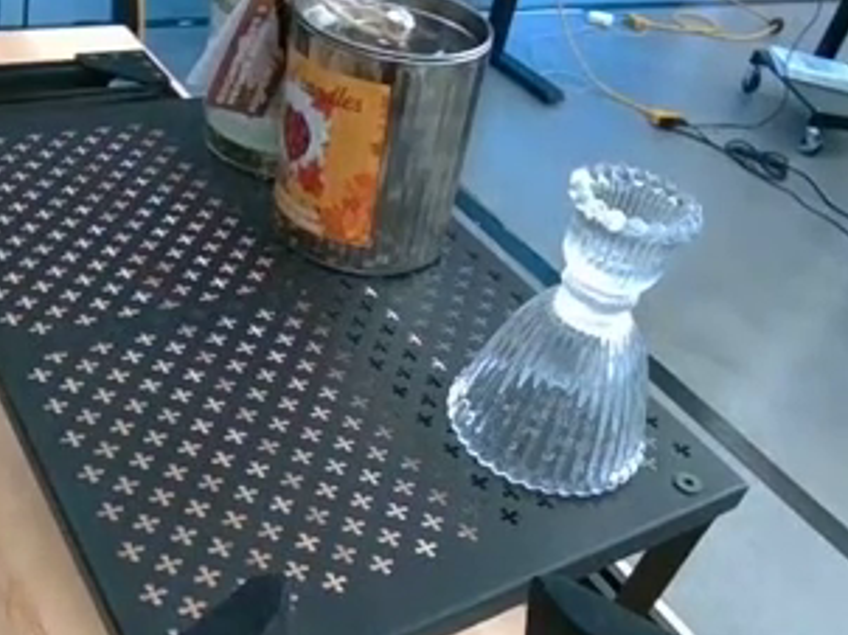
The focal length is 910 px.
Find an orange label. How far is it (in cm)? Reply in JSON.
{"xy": [335, 105], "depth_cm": 32.3}
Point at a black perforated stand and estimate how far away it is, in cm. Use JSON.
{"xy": [223, 377], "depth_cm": 30.9}
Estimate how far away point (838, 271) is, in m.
2.488
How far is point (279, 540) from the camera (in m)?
0.263
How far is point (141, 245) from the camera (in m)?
0.357
